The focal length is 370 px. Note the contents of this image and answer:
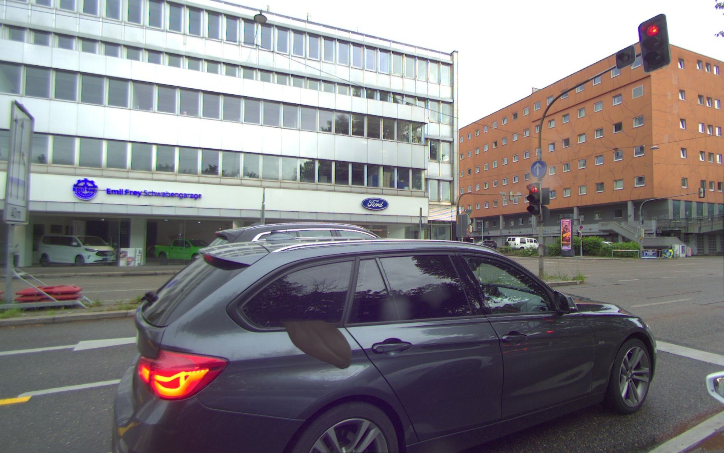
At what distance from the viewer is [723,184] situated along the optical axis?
55.4 m

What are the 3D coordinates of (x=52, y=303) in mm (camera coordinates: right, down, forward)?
(-5618, 1276, 6674)

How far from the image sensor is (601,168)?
55.2 m

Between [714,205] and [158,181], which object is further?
[714,205]

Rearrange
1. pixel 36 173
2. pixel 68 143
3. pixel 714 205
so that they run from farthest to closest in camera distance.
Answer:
pixel 714 205 → pixel 68 143 → pixel 36 173

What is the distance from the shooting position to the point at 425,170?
3342 centimetres

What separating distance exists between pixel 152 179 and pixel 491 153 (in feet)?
225

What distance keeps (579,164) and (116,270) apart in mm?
62330

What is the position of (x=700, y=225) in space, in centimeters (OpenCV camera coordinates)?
(4274, -44, 4730)

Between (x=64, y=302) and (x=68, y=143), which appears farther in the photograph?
(x=68, y=143)

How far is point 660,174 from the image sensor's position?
49.9 meters

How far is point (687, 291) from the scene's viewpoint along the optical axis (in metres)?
10.5

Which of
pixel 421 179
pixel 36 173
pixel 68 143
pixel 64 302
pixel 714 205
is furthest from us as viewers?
pixel 714 205

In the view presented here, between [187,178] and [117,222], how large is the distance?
1656cm

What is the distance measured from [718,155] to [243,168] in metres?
68.0

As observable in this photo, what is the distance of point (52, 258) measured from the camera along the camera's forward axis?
23676mm

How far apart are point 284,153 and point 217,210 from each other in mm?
5644

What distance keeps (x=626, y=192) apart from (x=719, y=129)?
19.3m

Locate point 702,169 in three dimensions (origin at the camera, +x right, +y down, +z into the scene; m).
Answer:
(48.67, -8.29, 53.55)

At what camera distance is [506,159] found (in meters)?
73.2

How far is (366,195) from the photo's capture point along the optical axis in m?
27.0

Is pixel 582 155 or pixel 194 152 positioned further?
pixel 582 155

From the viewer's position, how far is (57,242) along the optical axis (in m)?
23.6
